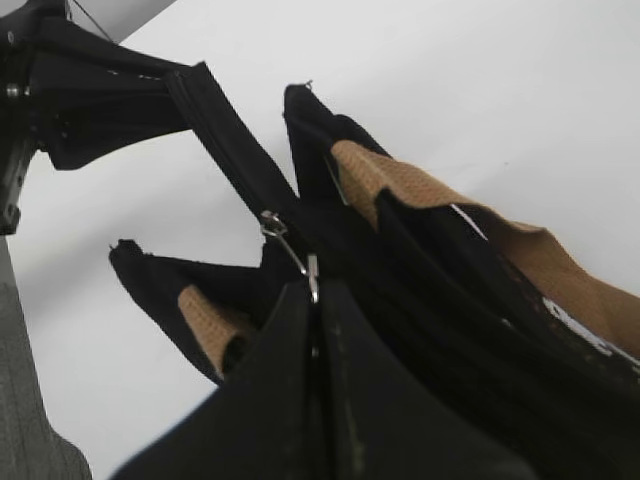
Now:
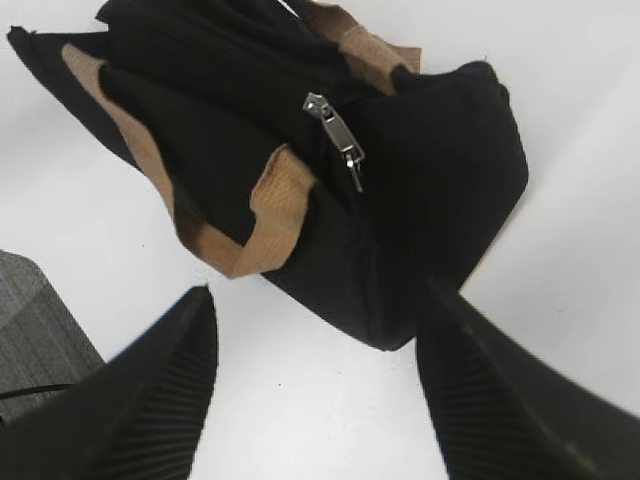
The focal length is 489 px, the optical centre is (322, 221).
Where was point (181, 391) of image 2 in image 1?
on the gripper
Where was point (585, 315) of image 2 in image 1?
out of view
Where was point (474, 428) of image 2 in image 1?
on the gripper
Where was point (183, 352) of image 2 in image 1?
on the gripper
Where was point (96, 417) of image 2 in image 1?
on the gripper
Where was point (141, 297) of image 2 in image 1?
out of view
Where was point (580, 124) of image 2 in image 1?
out of view
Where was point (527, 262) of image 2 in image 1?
out of view
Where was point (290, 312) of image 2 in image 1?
out of view
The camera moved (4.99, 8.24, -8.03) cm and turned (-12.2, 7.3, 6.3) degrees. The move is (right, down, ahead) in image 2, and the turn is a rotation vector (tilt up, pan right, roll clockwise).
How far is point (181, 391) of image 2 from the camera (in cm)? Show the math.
In image 1: it moves with the camera, so can't triangulate
Depth ≈ 9.3 cm
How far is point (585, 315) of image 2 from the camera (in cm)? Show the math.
In image 1: out of view, so can't triangulate
Depth ≈ 32.6 cm
